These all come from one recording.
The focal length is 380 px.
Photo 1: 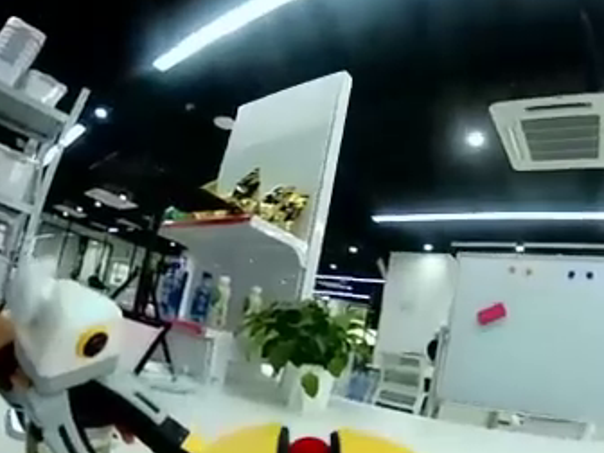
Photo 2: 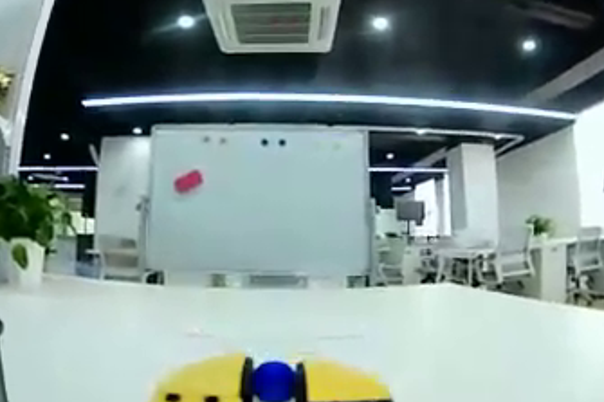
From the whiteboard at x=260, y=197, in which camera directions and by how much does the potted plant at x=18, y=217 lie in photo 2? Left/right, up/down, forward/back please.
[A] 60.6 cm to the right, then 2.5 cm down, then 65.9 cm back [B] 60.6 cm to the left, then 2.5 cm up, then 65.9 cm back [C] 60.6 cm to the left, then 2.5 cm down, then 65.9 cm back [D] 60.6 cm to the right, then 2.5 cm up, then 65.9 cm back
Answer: C
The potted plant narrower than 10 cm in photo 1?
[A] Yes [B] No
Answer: B
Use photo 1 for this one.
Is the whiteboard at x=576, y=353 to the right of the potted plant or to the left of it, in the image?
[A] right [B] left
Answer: A
